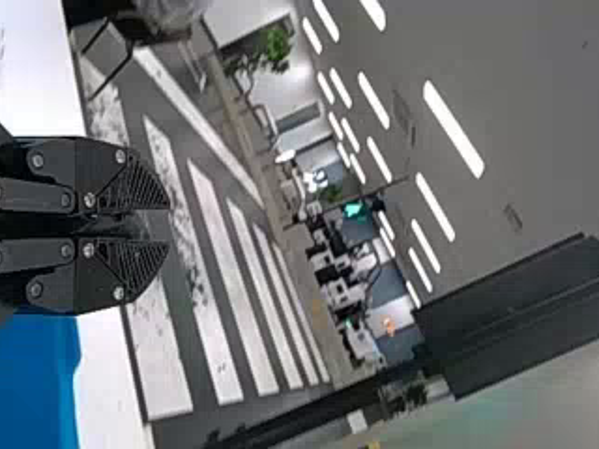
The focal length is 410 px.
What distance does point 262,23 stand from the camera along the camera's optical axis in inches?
275.97

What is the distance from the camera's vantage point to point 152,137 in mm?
3232

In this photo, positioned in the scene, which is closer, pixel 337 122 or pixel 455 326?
pixel 455 326

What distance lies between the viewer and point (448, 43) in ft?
12.413

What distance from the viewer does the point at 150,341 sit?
1.953 m

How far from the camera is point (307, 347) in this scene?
5526mm

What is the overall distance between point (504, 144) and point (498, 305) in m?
2.695

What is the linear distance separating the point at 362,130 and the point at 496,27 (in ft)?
14.933

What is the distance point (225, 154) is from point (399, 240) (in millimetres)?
4237

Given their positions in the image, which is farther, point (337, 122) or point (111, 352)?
point (337, 122)

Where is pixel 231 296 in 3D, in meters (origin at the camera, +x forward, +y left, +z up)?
(3.374, 0.568, -0.598)

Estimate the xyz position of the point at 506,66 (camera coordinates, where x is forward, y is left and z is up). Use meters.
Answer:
(3.043, -1.555, 1.192)

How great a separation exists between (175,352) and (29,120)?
6.058 feet

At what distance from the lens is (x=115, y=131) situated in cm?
258.2

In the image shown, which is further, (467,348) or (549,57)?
(549,57)

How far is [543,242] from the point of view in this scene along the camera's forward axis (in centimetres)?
373.5

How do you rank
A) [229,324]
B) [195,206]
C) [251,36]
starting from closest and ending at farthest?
[229,324]
[195,206]
[251,36]

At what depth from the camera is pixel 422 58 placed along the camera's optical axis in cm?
450.1

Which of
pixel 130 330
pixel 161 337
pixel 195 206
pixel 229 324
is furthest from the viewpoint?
pixel 195 206

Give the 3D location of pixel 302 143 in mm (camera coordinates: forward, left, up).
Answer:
(7814, -50, 1567)

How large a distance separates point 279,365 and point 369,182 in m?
4.762

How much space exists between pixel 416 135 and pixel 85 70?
462.3 centimetres

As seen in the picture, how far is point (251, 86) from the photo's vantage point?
7.467 meters
